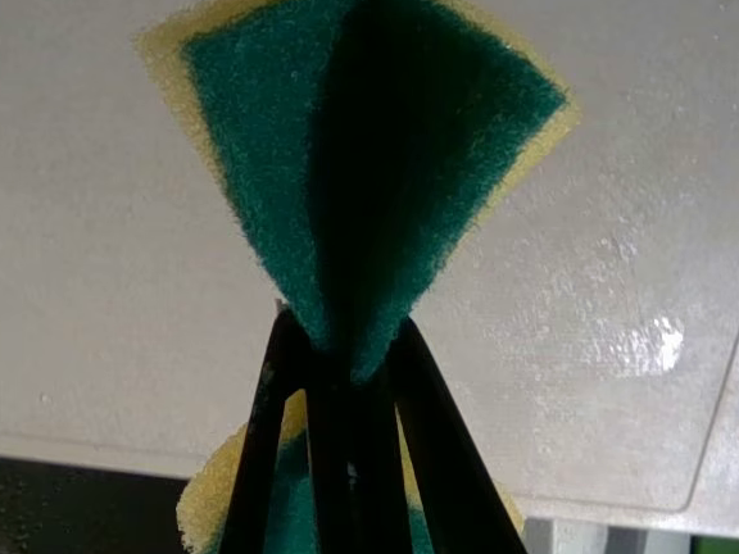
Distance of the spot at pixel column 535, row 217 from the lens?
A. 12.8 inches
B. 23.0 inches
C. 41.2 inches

A

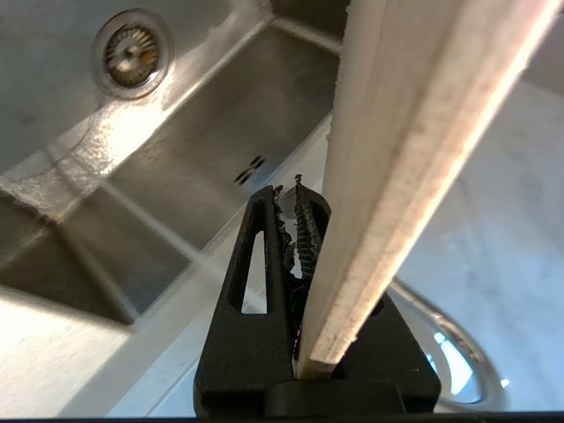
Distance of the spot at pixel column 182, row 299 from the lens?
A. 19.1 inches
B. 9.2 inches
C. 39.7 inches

A

